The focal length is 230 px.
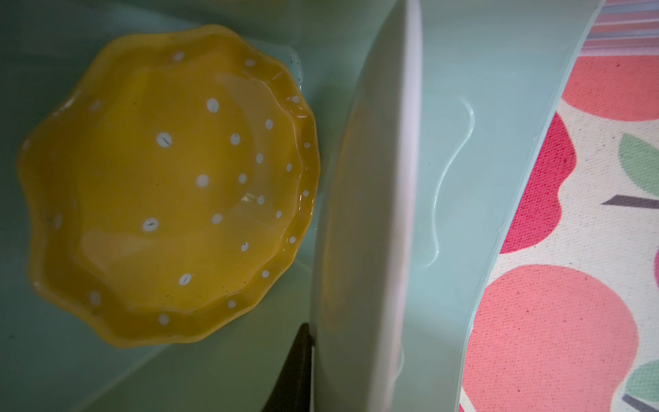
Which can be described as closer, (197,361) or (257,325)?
(197,361)

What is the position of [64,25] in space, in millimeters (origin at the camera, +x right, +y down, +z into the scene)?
(-113, -72, 100)

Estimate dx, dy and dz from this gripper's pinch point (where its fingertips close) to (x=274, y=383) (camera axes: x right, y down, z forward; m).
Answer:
(-0.034, 0.068, 0.067)

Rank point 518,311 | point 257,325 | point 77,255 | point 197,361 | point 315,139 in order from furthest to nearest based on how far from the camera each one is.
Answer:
point 518,311
point 315,139
point 257,325
point 197,361
point 77,255

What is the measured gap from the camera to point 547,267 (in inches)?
9.87

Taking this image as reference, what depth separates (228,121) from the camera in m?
0.159

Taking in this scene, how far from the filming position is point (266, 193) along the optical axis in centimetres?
20.5

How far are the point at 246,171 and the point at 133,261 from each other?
88 millimetres

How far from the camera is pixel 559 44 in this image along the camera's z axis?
12.5 cm

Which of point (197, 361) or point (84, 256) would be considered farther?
point (197, 361)

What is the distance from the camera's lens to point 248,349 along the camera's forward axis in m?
0.179

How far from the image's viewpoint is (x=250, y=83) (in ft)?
0.535

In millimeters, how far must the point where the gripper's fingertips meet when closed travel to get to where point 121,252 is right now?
118

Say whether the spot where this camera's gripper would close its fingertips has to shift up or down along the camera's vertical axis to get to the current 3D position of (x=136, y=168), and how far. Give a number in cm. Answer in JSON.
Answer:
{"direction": "up", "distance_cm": 6.8}

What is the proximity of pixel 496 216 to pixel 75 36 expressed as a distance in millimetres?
258

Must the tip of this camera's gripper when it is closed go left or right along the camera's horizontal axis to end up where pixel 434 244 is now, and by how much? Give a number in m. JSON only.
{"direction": "right", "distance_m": 0.095}

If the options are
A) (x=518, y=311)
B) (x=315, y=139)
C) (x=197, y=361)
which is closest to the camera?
(x=197, y=361)

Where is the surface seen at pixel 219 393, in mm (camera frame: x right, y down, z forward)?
(-69, 119, 153)

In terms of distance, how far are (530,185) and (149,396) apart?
0.394m

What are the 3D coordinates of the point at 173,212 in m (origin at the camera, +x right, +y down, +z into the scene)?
(-0.094, 0.006, 0.144)

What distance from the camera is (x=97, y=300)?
0.380 ft

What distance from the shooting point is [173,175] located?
0.139 m

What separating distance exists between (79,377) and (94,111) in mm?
145

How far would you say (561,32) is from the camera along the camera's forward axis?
0.121 metres

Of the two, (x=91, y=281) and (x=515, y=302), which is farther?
(x=515, y=302)

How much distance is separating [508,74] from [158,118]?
20.6 cm

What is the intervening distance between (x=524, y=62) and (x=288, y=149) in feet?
0.568
